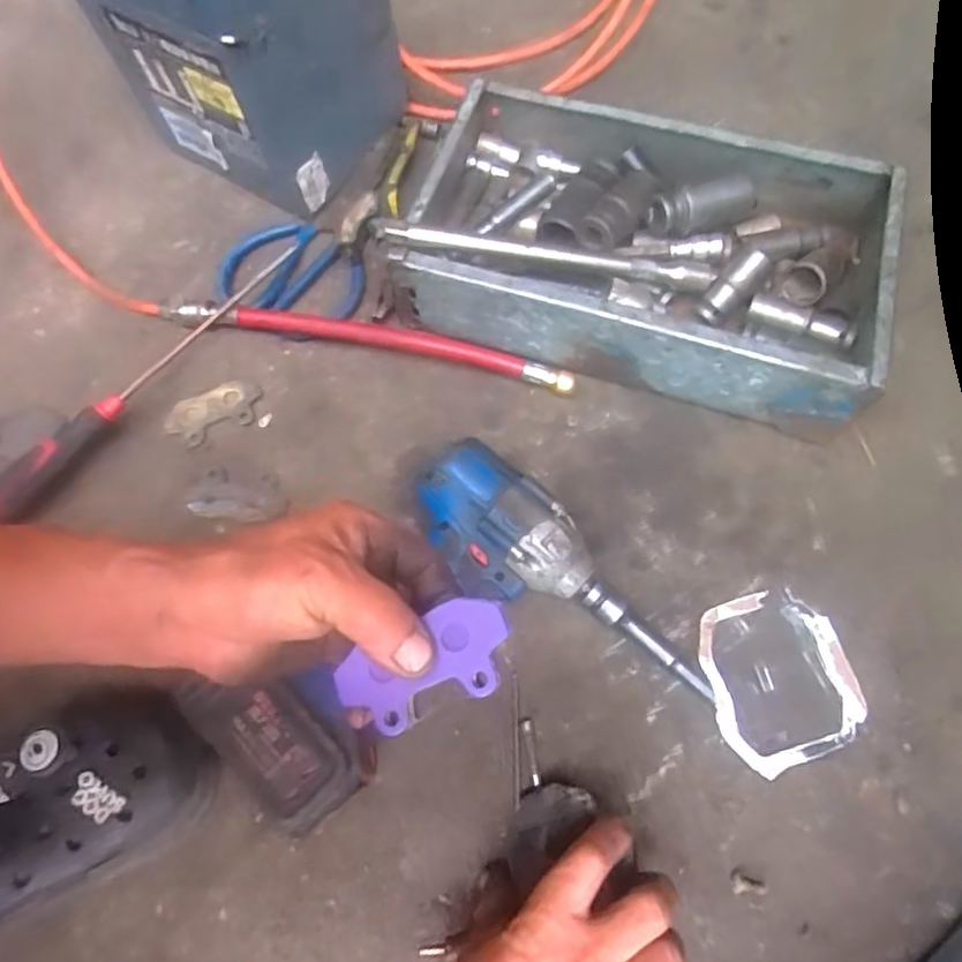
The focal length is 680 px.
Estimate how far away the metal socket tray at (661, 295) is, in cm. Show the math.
Edge pixels: (386, 236), (891, 341)
Real size parallel to the image plane ~ 38.7 cm
Size in the image = sqrt((891 - 386)**2 + (341 - 236)**2) = 516 px
Depth = focal length * real size / size in the image = 680 * 38.7 / 516 = 51.0 cm
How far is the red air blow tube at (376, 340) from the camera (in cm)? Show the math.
Edge pixels: (179, 306), (574, 379)
Real size parallel to the image plane ~ 31.0 cm
Size in the image = sqrt((574 - 179)**2 + (379 - 306)**2) = 402 px
Depth = focal length * real size / size in the image = 680 * 31.0 / 402 = 52.4 cm
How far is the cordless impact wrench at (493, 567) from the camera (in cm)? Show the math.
Edge pixels: (263, 810), (585, 543)
Real size parallel to the image plane ~ 25.1 cm
Size in the image = sqrt((585 - 263)**2 + (810 - 543)**2) = 418 px
Depth = focal length * real size / size in the image = 680 * 25.1 / 418 = 40.8 cm
